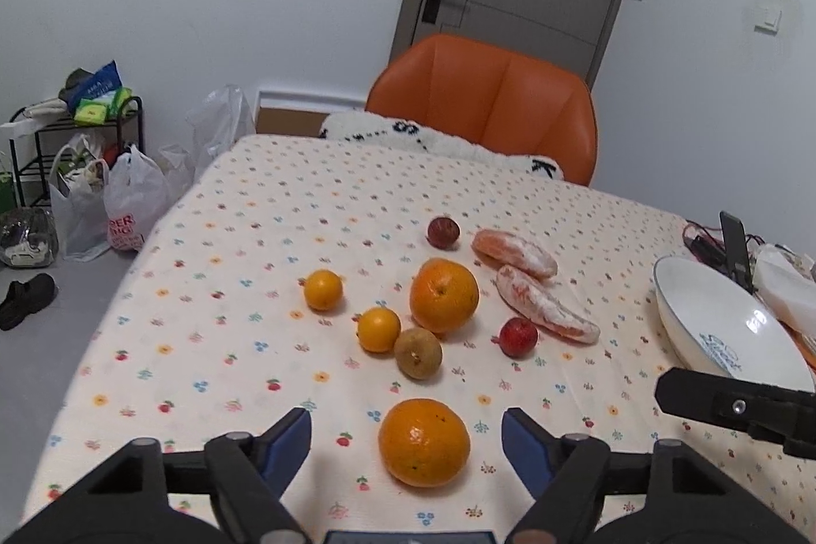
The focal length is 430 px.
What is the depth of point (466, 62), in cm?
79.3
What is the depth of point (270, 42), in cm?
135.3
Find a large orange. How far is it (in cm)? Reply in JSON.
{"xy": [424, 443], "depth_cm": 17.0}
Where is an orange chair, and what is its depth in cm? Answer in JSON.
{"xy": [483, 102], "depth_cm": 82.6}
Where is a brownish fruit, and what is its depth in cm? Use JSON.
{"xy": [418, 353], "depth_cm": 22.2}
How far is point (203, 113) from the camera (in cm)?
125.6
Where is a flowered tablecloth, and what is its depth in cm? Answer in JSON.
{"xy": [241, 286], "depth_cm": 26.0}
